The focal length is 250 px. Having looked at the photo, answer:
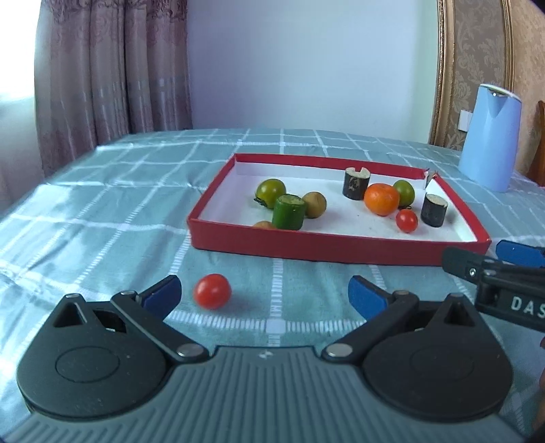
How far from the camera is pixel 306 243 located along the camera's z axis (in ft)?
0.70

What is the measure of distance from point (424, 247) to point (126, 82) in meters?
1.15

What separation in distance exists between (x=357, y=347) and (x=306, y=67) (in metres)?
1.22

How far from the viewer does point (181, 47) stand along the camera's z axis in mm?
1096

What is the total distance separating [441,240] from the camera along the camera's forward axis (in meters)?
0.25

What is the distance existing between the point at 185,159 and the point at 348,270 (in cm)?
36.7

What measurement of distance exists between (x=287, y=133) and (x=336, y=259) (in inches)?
19.15

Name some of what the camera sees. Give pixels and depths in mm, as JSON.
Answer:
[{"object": "green cylinder", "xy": [289, 211], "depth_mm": 252}, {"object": "loose cherry tomato", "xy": [212, 291], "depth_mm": 173}, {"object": "green fruit", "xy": [271, 193], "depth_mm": 282}, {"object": "red tray", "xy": [307, 247], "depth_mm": 216}]

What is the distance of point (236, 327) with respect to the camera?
0.545 feet

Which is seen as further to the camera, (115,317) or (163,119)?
(163,119)

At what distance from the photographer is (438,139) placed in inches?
34.25

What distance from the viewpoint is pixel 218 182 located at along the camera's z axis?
30.8 centimetres

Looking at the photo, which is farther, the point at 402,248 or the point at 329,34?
the point at 329,34

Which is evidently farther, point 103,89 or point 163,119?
point 163,119

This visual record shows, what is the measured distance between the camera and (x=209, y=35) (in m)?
1.05

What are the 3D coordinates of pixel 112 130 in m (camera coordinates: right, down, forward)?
(-0.587, -0.328, 0.812)

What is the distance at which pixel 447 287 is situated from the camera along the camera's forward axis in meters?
0.19

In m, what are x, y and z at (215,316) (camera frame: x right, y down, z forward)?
(-0.036, 0.073, 0.174)
